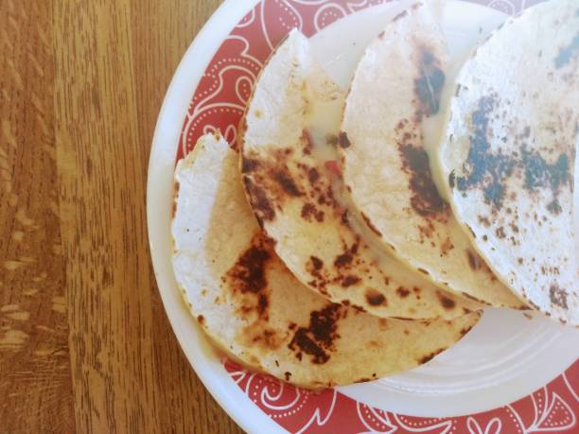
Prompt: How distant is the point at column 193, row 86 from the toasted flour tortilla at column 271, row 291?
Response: 10.6 cm

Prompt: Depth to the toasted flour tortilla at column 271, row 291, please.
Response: 37.5 cm

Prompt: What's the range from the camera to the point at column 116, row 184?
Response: 39.8 cm

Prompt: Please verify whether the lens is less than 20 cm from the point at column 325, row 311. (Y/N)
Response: N

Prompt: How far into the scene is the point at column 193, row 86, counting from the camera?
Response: 38.1 cm

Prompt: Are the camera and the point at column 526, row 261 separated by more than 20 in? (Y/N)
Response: N

